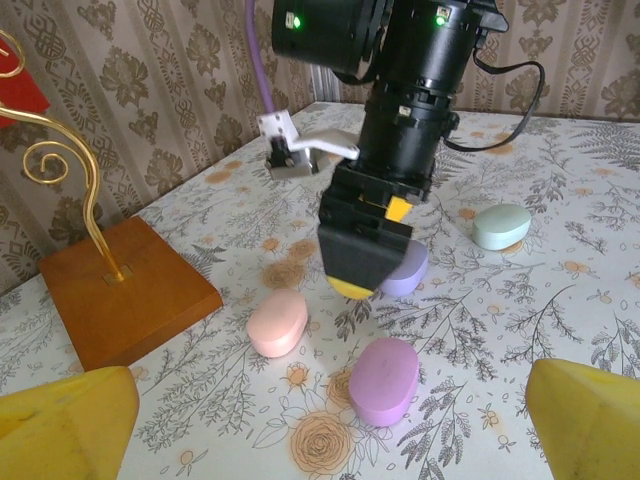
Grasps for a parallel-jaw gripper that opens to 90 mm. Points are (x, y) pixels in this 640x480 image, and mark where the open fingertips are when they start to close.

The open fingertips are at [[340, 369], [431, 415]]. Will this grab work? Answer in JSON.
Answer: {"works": true}

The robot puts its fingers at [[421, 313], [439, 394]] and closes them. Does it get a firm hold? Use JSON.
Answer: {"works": false, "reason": "slips"}

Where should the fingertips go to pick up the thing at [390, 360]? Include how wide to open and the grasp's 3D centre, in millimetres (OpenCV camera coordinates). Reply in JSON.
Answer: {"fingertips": [[345, 369], [429, 408]], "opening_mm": 63, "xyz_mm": [43, 102, 269]}

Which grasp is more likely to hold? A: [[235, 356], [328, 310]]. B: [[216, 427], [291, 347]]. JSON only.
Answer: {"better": "A", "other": "finger_hits_object"}

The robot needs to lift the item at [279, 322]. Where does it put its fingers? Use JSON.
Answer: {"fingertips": [[247, 362], [312, 301]]}

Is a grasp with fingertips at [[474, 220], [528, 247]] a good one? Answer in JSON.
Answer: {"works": true}

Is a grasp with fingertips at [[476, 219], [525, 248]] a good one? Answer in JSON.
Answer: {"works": true}

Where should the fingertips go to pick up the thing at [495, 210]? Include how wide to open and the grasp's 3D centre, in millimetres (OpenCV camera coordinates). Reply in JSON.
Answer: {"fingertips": [[470, 213], [537, 254]], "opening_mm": 86, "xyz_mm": [178, -8, 388]}

